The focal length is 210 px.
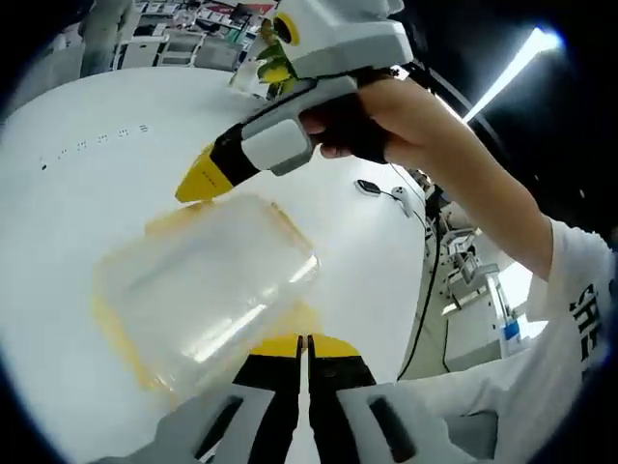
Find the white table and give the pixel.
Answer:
(87, 203)

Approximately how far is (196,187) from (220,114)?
41.9 cm

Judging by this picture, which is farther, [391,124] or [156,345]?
[156,345]

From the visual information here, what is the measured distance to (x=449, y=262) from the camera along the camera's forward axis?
9.044 feet

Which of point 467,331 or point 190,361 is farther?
point 467,331

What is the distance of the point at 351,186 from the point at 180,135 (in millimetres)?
440

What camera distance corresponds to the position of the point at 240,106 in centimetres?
48.5

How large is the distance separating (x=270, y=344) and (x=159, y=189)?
0.773 ft

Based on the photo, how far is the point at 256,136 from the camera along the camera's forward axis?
0.275 ft

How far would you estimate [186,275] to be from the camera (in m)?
0.180

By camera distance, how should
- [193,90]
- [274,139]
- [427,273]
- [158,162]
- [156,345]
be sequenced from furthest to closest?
[427,273] > [193,90] > [158,162] > [156,345] > [274,139]

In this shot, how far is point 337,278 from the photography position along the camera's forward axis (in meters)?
0.299

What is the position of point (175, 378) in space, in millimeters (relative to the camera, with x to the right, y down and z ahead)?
(-110, 118, 118)

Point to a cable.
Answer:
(370, 187)

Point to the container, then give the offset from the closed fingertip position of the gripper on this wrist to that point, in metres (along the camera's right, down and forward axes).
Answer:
(198, 280), offset (-0.105, -0.009, 0.061)

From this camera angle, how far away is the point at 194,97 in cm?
39.2

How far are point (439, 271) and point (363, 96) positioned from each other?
3.387 metres

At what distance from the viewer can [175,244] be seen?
18.9 cm

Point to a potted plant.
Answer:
(273, 53)

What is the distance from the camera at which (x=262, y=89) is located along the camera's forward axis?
0.695 meters

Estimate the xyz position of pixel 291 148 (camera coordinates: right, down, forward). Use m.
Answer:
(-0.006, -0.043, 0.089)
